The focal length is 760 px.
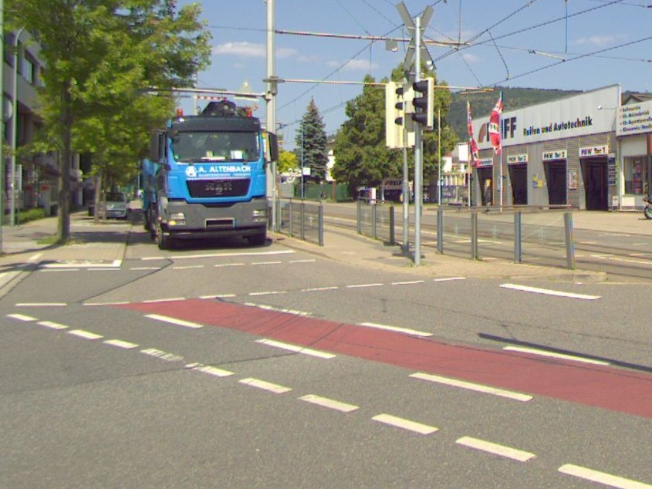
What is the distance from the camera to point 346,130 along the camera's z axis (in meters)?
76.3

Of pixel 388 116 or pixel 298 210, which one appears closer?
pixel 388 116

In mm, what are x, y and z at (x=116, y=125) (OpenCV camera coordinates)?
(-10624, -5991, 41367)

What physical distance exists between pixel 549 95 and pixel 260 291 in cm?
3935

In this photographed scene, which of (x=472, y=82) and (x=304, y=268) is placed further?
(x=472, y=82)

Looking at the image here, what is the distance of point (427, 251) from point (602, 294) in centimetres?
581

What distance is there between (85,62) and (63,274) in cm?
992

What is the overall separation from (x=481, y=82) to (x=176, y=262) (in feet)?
54.3

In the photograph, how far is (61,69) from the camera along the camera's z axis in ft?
62.3

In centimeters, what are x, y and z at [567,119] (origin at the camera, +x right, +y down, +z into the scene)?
(1441, -709, 4356)

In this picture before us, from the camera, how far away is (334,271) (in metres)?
12.2

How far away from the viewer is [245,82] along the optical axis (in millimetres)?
25200

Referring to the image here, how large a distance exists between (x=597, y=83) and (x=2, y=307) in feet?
122

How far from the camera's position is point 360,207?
69.6 ft

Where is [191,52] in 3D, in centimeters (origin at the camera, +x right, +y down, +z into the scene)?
(-346, -488, 2045)

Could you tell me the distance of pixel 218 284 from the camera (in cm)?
1111

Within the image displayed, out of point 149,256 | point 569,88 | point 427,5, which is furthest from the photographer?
point 569,88

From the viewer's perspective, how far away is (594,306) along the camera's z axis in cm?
861

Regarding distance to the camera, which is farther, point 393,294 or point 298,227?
point 298,227

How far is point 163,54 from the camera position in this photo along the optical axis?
794 inches

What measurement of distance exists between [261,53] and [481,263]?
14855 mm

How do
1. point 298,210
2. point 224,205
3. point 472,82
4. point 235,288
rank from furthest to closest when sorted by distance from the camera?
1. point 472,82
2. point 298,210
3. point 224,205
4. point 235,288

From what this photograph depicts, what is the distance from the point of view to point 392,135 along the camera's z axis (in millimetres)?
16935
